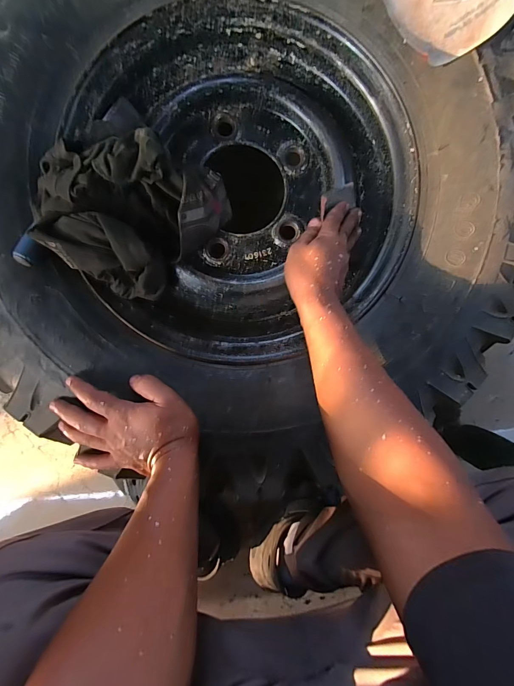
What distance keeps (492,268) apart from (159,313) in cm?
41.8

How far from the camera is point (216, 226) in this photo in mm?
405

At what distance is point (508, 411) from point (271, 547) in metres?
0.496

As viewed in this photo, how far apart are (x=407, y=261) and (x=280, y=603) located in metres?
0.642

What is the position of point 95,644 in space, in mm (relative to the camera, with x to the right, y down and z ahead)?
(-90, 168, 183)

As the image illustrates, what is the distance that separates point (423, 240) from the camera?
1.345 feet

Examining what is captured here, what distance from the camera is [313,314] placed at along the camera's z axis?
32.9cm

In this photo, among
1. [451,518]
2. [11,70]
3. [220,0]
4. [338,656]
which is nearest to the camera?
[451,518]

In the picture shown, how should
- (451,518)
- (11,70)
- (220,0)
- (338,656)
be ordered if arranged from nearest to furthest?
(451,518), (338,656), (11,70), (220,0)

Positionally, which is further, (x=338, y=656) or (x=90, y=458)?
(x=90, y=458)

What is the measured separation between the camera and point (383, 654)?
27.6 cm

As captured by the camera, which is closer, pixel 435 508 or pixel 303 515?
pixel 435 508

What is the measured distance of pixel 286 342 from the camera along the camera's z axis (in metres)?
0.425

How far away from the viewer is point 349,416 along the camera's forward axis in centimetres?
27.8

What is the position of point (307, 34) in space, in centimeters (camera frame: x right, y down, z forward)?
(6.4, -38.9, 41.6)

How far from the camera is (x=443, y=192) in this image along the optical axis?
15.89 inches

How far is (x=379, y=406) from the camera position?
0.878ft

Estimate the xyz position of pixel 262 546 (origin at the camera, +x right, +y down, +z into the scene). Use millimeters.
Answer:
(9, 333, 539)

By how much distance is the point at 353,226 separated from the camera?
1.378 feet

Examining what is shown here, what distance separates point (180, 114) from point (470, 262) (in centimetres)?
40.1

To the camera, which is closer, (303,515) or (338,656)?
(338,656)

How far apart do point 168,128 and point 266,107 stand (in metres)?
0.130

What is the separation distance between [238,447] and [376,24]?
1.741ft
